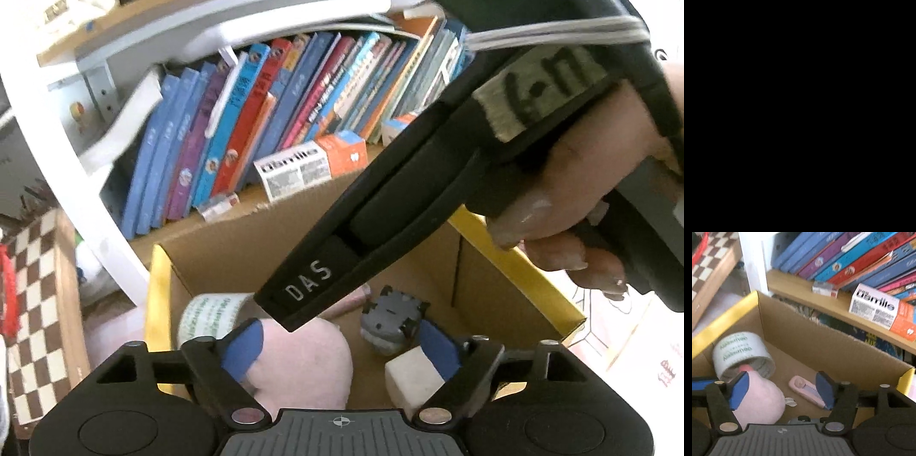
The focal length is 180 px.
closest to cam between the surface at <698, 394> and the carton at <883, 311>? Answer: the surface at <698, 394>
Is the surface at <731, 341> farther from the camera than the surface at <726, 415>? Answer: yes
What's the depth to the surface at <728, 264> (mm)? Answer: about 352 millimeters
